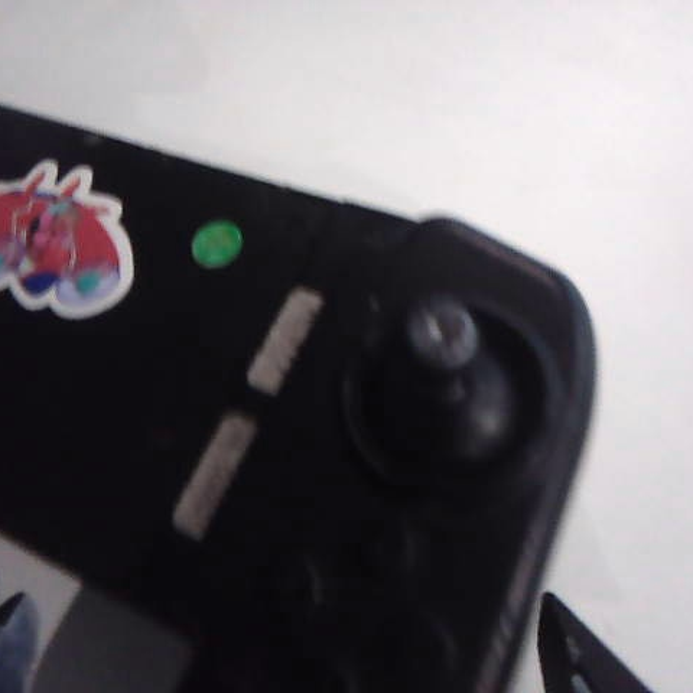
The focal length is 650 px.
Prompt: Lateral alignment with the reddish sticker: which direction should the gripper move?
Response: Left.

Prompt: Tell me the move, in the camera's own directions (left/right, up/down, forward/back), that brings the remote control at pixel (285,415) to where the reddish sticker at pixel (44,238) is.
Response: Left 5.1 centimetres; up 3.2 centimetres; forward 3.0 centimetres.

